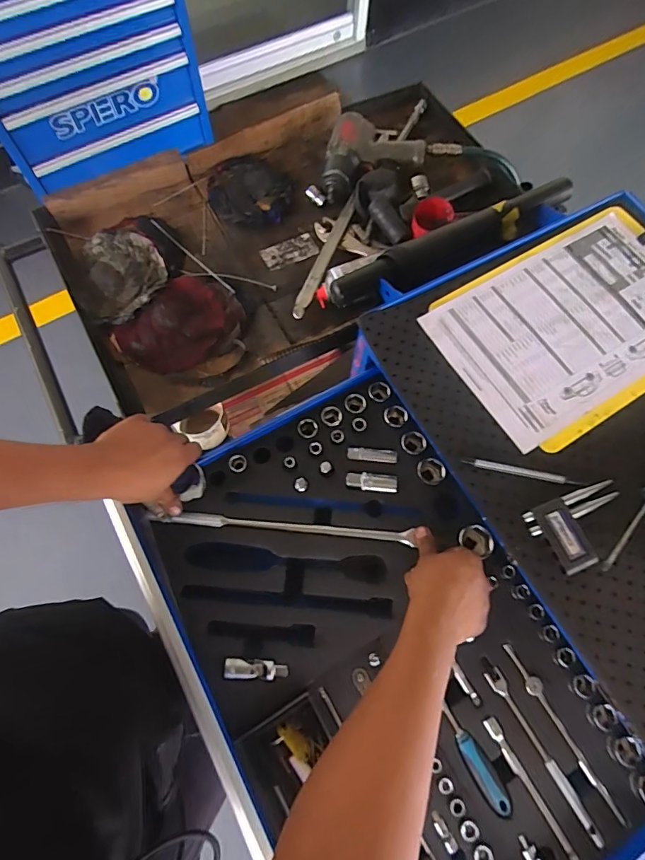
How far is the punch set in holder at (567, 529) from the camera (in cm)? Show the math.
Endpoints: (529, 533), (619, 492)
Physical span ≈ 10.7 cm
Span in the image = sqrt((619 - 529)^2 + (533 - 492)^2) = 99 px
Focal length ≈ 450 px
Distance from the camera = focal length * physical span / span in the image = 450 * 10.7 / 99 = 48.6 cm
